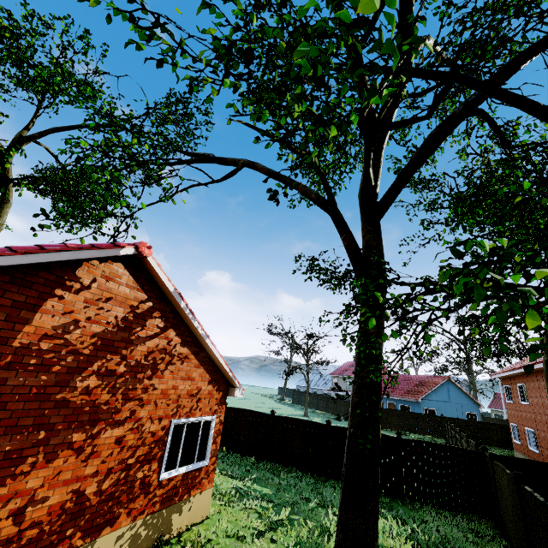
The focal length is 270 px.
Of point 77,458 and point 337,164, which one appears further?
point 337,164

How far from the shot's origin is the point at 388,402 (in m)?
39.1

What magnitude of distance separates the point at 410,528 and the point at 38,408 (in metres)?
11.7

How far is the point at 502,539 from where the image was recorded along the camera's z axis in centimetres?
918

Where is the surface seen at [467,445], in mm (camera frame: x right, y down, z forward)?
(10451, 9252, 14766)

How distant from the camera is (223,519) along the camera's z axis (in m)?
8.48

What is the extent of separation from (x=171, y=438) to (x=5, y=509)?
11.6 ft

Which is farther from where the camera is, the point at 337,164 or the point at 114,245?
the point at 337,164

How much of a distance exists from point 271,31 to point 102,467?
8513mm

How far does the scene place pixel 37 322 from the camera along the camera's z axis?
16.4 feet

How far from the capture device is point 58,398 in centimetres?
523

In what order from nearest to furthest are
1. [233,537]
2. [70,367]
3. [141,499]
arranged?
[70,367] < [141,499] < [233,537]

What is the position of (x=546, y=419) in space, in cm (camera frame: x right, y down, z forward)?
(1690, 905, 1698)

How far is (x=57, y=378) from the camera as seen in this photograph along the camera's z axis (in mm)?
5242

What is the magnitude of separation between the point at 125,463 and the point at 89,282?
4.26 m

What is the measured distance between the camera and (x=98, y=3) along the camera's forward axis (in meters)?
5.18

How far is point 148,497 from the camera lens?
6801 mm

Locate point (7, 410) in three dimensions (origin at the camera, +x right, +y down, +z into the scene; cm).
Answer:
(-445, 228, 457)

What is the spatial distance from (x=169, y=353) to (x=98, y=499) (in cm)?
325

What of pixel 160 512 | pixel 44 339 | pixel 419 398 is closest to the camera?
pixel 44 339

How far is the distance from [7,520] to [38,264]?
4.26 meters

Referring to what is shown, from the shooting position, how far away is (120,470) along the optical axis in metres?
6.21
